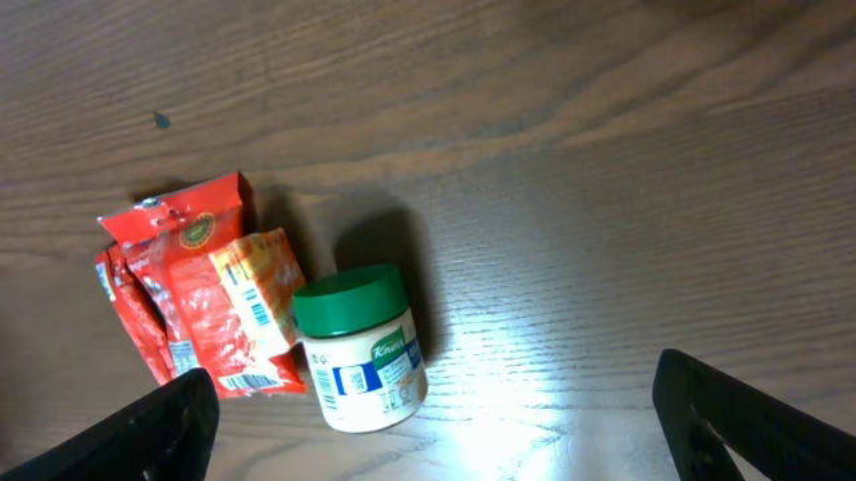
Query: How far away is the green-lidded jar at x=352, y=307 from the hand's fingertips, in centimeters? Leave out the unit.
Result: 14.2
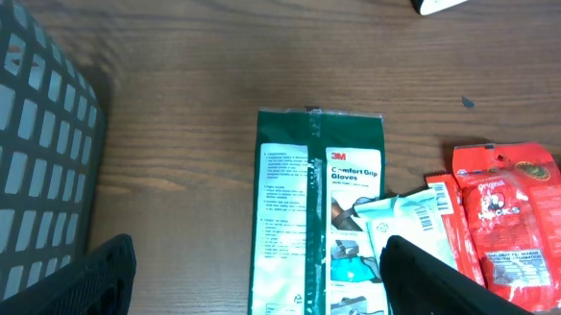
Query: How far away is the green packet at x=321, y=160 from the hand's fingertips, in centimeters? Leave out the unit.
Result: 24.3
